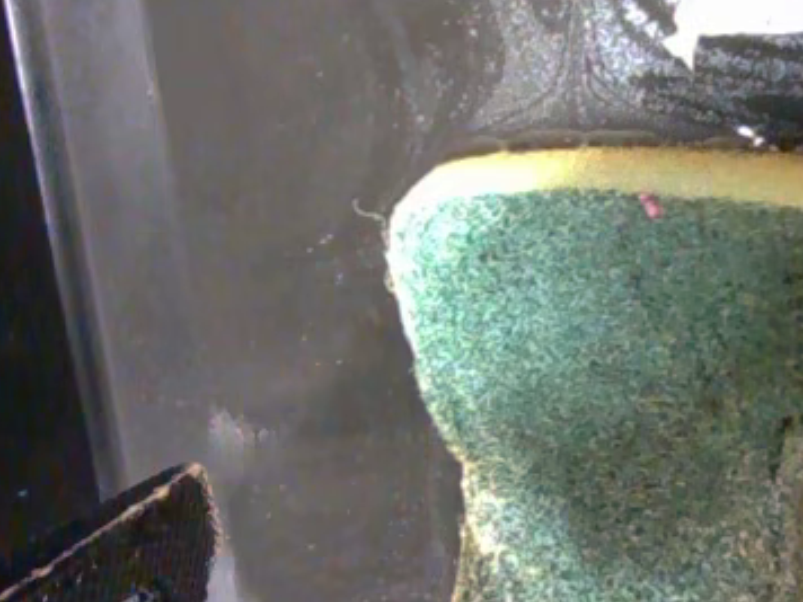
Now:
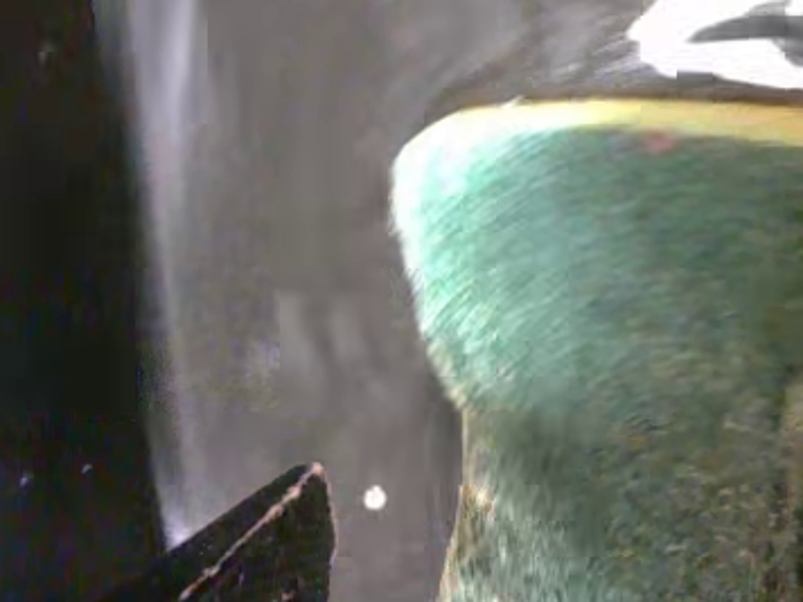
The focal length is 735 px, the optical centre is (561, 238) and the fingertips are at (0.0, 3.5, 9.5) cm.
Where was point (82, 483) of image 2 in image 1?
[18, 510]
